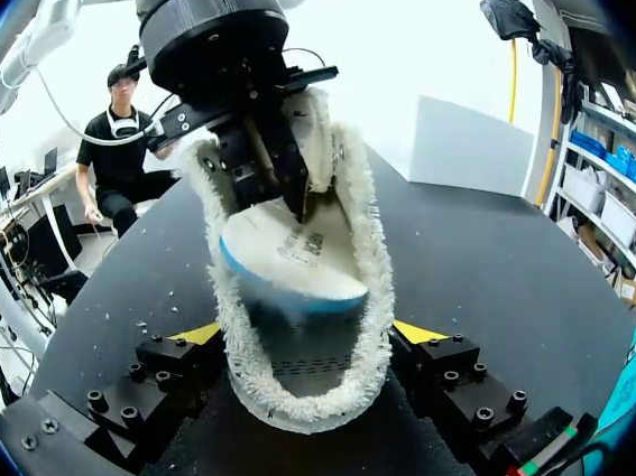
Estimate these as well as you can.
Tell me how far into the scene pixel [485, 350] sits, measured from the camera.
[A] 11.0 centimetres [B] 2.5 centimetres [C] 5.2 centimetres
[A]
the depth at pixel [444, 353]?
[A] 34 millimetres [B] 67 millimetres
[B]
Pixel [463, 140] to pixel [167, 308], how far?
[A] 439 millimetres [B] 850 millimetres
[A]
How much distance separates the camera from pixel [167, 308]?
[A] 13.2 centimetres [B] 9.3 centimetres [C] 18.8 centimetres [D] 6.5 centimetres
[A]
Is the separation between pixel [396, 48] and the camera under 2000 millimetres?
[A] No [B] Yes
[B]
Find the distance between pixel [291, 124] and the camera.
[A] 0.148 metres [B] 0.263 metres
[A]
